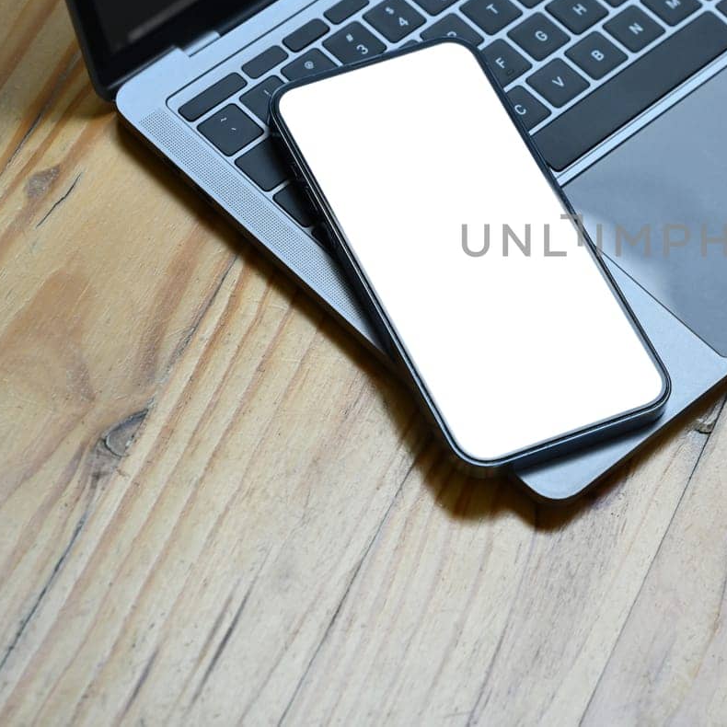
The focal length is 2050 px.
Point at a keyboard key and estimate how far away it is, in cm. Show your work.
Position in the image: (633, 90)
Opposite edges: (542, 156), (726, 24)
Size in the image = sqrt((726 - 542)^2 + (156 - 24)^2) = 226 px
Physical size: about 8.9 cm
Depth = focal length * physical size / size in the image = 2050 * 8.9 / 226 = 80.7 cm
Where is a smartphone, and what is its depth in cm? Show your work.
Position in the image: (468, 255)
Opposite edges: (342, 69), (593, 437)
Size in the image = sqrt((593 - 342)^2 + (437 - 69)^2) = 445 px
Physical size: about 16.3 cm
Depth = focal length * physical size / size in the image = 2050 * 16.3 / 445 = 75.1 cm
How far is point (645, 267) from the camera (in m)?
0.770
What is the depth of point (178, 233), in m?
0.782
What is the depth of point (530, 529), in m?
0.734
